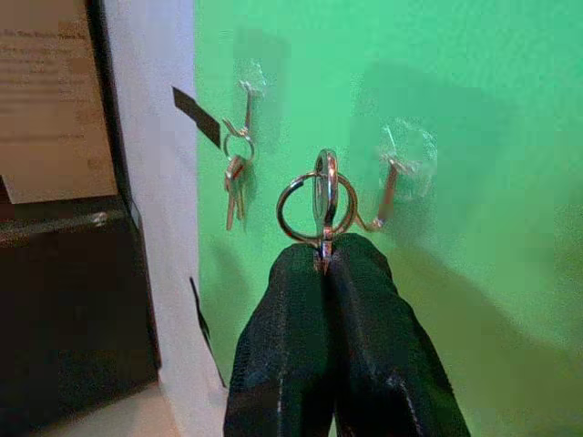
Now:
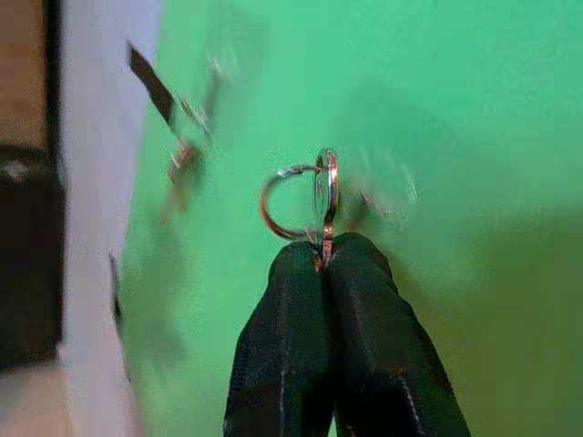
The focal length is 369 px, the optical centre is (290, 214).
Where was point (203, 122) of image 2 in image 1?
[245, 135]
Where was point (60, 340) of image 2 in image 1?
[161, 366]
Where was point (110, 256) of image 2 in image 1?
[189, 276]
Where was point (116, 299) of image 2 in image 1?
[201, 316]
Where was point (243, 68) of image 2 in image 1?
[270, 79]
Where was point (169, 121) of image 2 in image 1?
[217, 142]
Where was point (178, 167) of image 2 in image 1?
[230, 177]
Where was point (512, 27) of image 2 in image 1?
out of view
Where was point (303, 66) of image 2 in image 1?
[319, 63]
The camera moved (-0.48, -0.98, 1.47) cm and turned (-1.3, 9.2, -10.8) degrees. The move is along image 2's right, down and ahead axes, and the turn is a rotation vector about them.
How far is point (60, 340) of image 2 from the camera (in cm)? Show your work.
In image 1: (161, 366)
Lens distortion: small
Corrected for the turn = (161, 366) rotated by (1.3, -9.2, 10.8) degrees = (63, 334)
Shift in y = 334 - 340 = -6 px, too small to triangulate
Depth by eye ≈ 82.2 cm
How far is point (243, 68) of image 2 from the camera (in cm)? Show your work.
In image 1: (270, 79)
Lens distortion: small
Corrected for the turn = (270, 79) rotated by (1.3, -9.2, 10.8) degrees = (237, 60)
Shift in y = 60 - 68 = -8 px, too small to triangulate
Depth by eye ≈ 15.2 cm
